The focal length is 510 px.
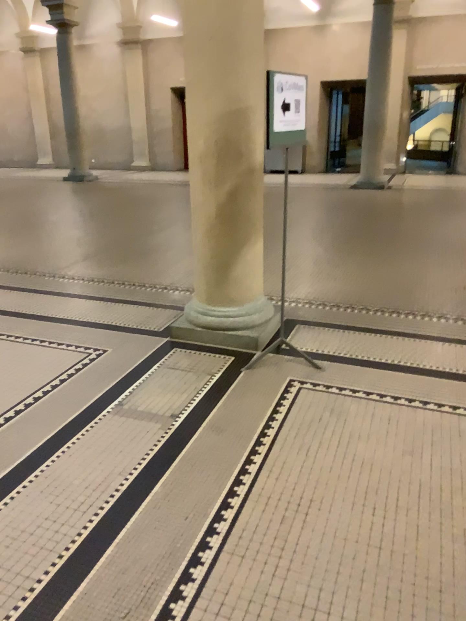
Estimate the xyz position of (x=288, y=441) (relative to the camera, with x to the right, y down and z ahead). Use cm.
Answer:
(29, 71, 266)

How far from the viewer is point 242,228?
11.8ft

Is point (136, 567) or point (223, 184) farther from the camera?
point (223, 184)

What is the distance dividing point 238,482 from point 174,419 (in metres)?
0.65

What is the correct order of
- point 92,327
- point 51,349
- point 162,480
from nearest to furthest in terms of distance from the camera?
point 162,480 → point 51,349 → point 92,327

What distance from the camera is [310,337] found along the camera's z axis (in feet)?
12.8

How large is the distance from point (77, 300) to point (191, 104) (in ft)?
7.27

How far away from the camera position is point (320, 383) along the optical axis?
10.6 feet

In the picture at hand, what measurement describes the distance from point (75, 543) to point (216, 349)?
192cm

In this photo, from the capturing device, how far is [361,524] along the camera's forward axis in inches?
83.1

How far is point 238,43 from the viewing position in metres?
3.21

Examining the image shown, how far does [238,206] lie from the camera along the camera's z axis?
3551 mm

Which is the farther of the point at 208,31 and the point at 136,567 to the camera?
the point at 208,31

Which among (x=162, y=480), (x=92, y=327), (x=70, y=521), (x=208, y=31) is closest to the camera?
(x=70, y=521)

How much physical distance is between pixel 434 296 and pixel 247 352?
2017mm

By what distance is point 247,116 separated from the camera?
11.0 ft

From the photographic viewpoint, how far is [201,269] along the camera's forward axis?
12.4 feet

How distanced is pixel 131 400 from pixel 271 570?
4.75ft

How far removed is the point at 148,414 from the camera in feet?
9.57

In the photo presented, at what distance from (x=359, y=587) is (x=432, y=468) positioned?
0.82 meters

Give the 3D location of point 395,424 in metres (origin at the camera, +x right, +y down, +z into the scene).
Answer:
(0.89, 0.65, 2.78)

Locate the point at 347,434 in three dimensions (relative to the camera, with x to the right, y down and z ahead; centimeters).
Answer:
(61, 69, 271)

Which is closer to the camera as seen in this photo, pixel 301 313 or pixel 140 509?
pixel 140 509
